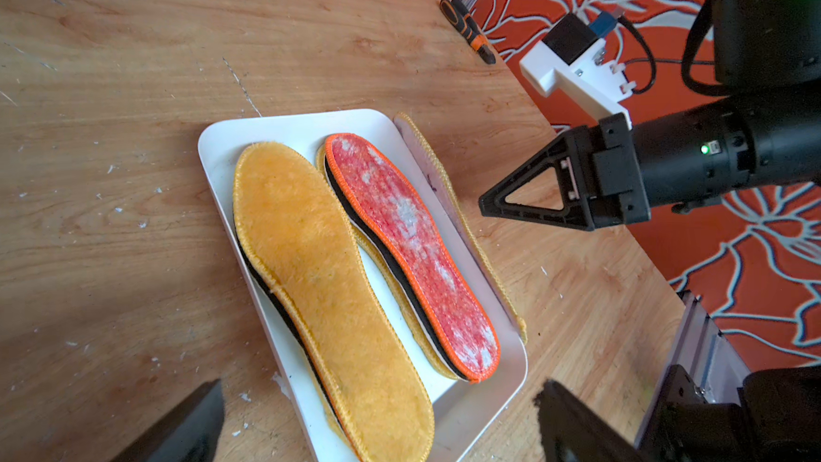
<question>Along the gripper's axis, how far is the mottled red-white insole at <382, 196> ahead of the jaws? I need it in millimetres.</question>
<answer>206</answer>
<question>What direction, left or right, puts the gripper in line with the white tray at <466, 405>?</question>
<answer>right</answer>
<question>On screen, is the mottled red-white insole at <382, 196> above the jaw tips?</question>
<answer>Yes</answer>
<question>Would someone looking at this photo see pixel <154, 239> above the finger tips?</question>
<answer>Yes</answer>
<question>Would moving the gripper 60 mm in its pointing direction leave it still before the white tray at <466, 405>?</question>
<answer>Yes</answer>
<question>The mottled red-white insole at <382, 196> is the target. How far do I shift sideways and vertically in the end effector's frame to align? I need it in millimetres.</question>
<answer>right by 6, down by 27</answer>
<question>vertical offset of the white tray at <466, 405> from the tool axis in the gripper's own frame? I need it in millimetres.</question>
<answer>down by 148</answer>
